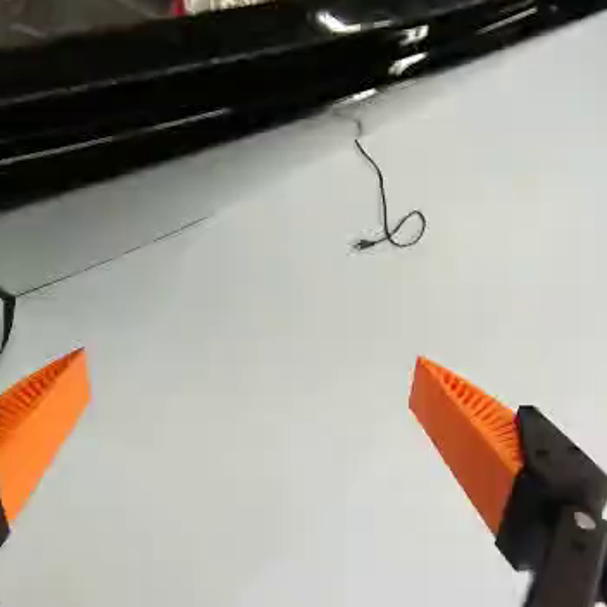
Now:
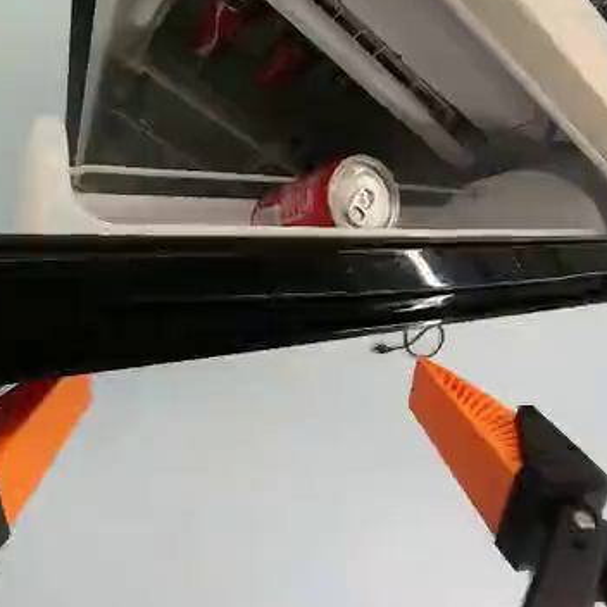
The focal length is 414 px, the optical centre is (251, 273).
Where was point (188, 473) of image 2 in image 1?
[194, 396]
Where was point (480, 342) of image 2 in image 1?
[461, 222]
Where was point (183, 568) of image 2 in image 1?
[209, 483]
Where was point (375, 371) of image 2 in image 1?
[360, 269]
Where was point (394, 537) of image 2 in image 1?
[406, 420]
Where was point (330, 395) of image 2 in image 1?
[319, 299]
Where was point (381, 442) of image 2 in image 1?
[379, 335]
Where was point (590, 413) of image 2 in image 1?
[581, 273]
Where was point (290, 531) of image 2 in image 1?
[305, 432]
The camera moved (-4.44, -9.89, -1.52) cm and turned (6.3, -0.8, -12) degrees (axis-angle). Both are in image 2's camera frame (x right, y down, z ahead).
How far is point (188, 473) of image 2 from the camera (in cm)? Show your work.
Match in image 1: (194, 396)
Lens distortion: small
With the camera's turn undone = (194, 396) rotated by (-6.3, 0.8, 12) degrees = (168, 432)
Disparity in y = 432 - 473 = -41 px
Pixels from centre = 432 - 273 = 159 px
Depth = (focal length * move down - pixels from centre * move ahead) / disparity = (414 * (-9.89) - 159 * (-1.52)) / (-41) = (-4094.46 - (-241.68)) / (-41) = -3852.78 / (-41) = 94.0 cm
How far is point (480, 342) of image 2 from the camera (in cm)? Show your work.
Match in image 1: (461, 222)
Lens distortion: small
With the camera's turn undone = (461, 222) rotated by (-6.3, 0.8, 12) degrees = (469, 313)
Disparity in y = 313 - 342 = -29 px
Pixels from centre = 313 - 273 = 40 px
Depth = (focal length * move down - pixels from centre * move ahead) / disparity = (414 * (-9.89) - 40 * (-1.52)) / (-29) = (-4094.46 - (-60.8)) / (-29) = -4033.66 / (-29) = 139.1 cm
